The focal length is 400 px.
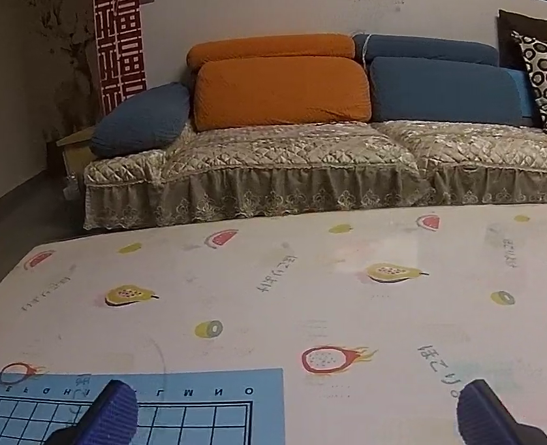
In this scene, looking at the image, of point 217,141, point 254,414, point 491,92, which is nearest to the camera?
point 254,414

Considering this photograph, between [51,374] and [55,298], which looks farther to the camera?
[55,298]

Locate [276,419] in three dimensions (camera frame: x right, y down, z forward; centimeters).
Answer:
(0.1, 13.0, 24.6)

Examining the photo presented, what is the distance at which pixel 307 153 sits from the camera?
115.5 cm

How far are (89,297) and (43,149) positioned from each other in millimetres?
3525

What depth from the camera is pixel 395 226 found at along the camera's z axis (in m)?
0.531

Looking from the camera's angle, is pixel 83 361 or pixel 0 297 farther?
pixel 0 297

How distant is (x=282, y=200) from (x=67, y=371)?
0.891 m

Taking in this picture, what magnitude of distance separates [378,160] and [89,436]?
44.48 inches

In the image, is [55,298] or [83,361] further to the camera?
[55,298]

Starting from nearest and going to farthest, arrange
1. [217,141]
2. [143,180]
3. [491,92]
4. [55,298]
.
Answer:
[55,298], [143,180], [217,141], [491,92]

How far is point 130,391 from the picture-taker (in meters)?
0.099

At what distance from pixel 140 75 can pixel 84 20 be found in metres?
1.662

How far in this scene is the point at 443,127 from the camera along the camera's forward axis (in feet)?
4.655

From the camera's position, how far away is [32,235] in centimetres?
204.2

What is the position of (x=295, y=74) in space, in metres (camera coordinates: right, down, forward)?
(0.087, -0.649, 1.677)

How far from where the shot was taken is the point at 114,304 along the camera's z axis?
0.401m

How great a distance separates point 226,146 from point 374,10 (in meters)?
1.298

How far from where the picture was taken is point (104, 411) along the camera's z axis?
0.275ft

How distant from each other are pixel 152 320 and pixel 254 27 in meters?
1.901

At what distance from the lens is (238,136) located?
1.401m

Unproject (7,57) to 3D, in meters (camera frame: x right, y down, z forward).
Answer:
(-2.181, -1.441, 2.595)

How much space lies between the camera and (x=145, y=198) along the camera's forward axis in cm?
117.4
